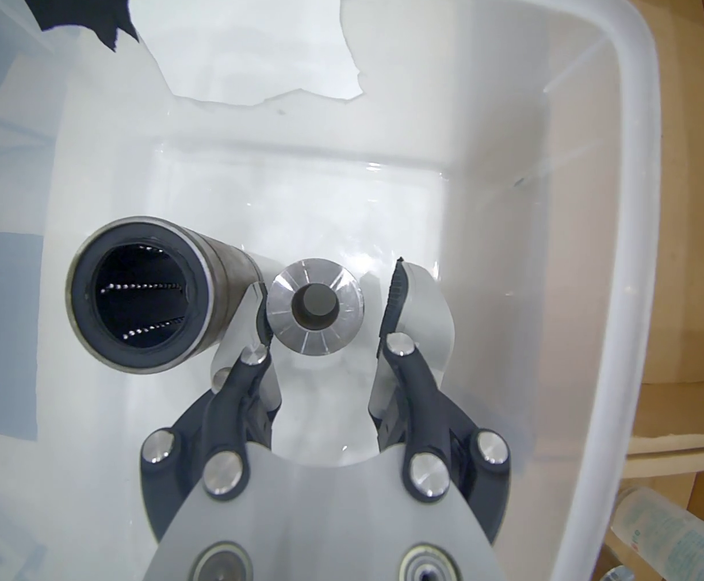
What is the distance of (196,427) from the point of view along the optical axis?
0.07 metres

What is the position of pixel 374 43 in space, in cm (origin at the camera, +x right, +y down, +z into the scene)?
(0.7, -7.7, 8.1)

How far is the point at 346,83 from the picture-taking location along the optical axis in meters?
0.15

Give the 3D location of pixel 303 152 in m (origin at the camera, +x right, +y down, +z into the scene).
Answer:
(-0.028, -0.077, 0.151)

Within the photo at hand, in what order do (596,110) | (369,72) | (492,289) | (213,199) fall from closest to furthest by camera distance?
(596,110) → (369,72) → (492,289) → (213,199)

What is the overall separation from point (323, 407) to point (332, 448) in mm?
26

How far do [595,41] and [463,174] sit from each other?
0.264 feet

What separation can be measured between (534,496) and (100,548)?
0.23 metres

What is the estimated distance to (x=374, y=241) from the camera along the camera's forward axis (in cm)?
15.8

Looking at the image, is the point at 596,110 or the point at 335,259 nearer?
the point at 596,110

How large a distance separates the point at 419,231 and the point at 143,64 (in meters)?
0.14

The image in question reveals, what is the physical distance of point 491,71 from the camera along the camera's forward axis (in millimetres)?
87

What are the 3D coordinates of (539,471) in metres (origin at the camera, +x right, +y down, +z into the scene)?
(0.056, 0.054, 0.080)

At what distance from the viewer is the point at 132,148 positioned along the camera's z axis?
141mm

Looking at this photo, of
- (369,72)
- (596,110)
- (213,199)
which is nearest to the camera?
(596,110)

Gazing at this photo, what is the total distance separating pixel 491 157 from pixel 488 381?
0.320ft

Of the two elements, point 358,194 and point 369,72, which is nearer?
point 369,72

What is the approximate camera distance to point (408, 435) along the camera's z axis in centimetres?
6.7

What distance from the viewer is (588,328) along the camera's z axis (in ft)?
0.23

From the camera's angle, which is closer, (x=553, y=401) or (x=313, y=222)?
(x=553, y=401)

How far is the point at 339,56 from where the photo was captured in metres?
0.15

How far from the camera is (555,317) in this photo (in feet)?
0.27

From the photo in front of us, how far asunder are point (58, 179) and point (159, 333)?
0.334ft
